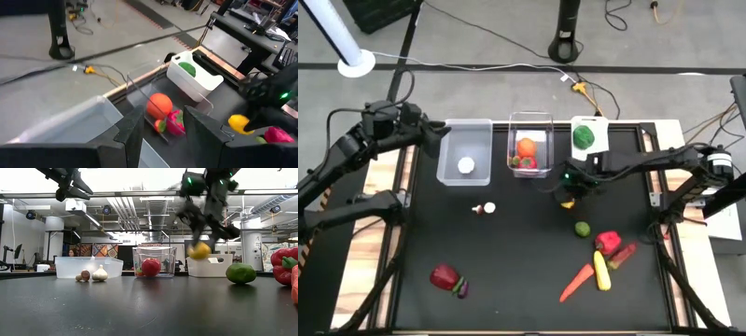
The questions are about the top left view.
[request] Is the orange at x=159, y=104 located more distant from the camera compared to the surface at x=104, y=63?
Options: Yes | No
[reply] No
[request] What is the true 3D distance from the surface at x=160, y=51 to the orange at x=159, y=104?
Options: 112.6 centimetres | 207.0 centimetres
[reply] 207.0 centimetres
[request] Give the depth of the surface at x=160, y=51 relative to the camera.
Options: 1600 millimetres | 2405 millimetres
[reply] 2405 millimetres
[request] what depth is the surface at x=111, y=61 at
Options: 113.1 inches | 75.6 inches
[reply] 75.6 inches
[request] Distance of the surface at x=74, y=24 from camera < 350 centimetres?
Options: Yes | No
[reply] Yes
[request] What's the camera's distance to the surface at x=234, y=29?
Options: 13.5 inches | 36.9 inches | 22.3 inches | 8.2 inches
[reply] 36.9 inches
